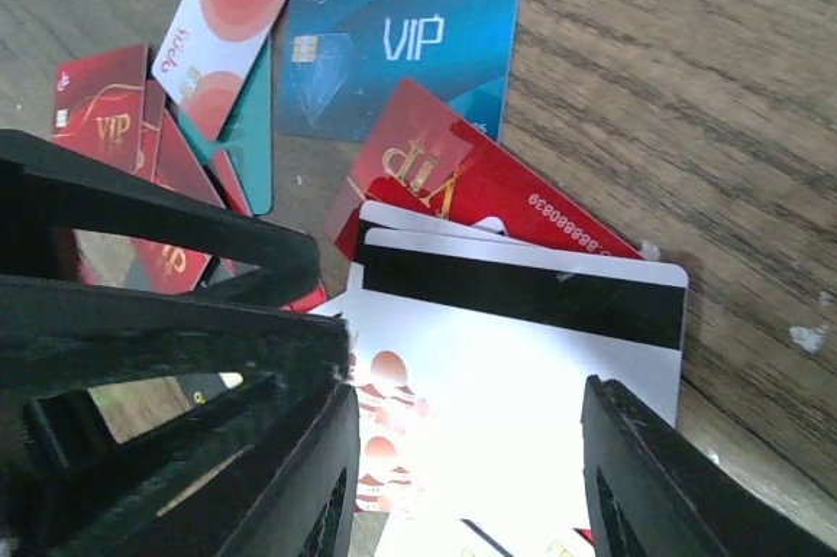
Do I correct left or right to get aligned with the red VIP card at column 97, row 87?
left
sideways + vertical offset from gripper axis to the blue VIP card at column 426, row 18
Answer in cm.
1.2 centimeters to the left, then 5.4 centimeters up
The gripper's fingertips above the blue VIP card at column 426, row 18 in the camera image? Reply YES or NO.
NO
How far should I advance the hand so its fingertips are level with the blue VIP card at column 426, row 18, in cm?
9.1 centimeters
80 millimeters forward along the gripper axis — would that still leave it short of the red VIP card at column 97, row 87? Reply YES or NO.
YES
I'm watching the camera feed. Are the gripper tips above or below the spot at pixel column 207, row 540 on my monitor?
above
